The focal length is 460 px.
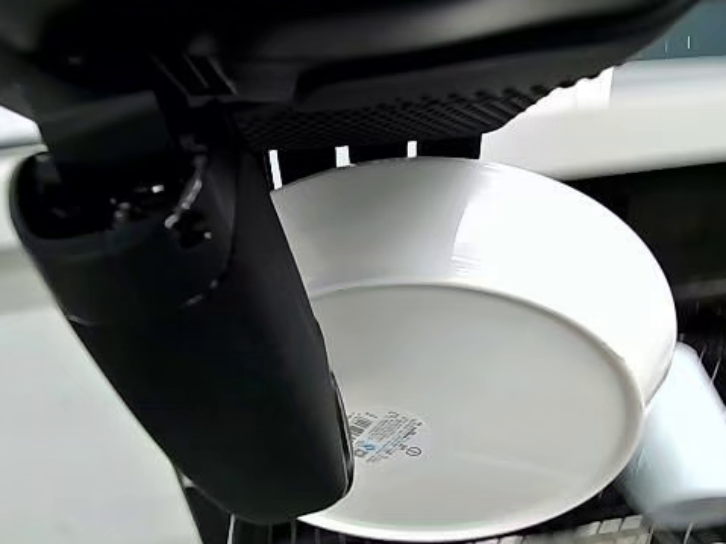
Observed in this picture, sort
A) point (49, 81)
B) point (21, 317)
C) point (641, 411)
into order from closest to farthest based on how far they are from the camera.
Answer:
point (49, 81) → point (641, 411) → point (21, 317)

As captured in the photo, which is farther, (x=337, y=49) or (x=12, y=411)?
(x=12, y=411)

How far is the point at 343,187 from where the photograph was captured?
0.101 metres

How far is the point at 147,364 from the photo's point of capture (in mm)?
59

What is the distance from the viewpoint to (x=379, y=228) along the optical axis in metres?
0.096

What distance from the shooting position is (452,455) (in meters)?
0.136

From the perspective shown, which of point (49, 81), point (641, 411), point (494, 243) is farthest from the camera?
point (641, 411)

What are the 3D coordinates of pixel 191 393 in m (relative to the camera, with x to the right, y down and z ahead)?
(-0.025, 0.017, 0.064)

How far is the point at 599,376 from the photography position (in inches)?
4.25

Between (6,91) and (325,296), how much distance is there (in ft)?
0.193

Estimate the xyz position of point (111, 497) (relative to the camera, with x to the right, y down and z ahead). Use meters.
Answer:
(-0.203, 0.182, 0.346)

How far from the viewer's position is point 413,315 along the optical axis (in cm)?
9.6

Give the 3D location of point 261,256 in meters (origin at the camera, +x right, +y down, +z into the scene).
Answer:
(-0.014, -0.002, 0.063)

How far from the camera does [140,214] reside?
53 millimetres

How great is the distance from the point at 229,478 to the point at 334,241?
0.164ft

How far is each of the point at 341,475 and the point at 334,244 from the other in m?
0.048

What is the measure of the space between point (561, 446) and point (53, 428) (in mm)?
352

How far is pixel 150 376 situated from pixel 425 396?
0.074 metres

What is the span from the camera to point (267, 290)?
0.062m

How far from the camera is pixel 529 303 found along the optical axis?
0.307 feet

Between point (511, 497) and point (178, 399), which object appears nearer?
point (178, 399)

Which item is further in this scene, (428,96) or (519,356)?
(519,356)

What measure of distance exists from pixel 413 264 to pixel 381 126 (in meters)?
0.028
